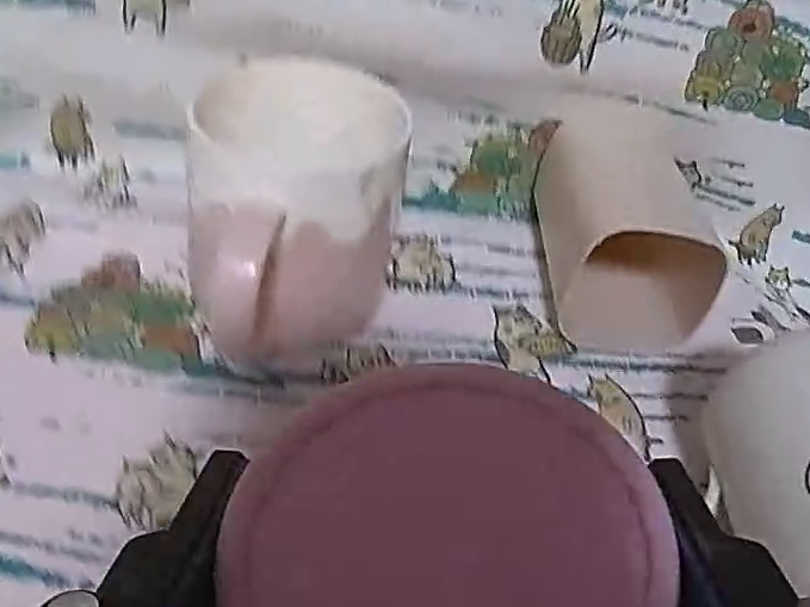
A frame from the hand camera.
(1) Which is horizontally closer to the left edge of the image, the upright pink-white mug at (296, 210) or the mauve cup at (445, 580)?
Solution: the upright pink-white mug
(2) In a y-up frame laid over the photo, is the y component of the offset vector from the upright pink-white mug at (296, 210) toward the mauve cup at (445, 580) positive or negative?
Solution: negative
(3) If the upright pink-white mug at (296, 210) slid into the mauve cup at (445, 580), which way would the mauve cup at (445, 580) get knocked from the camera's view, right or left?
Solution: right
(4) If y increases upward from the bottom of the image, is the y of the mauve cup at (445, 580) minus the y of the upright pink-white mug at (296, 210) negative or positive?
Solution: negative
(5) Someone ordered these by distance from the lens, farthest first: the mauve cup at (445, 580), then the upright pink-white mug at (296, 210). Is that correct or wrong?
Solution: wrong
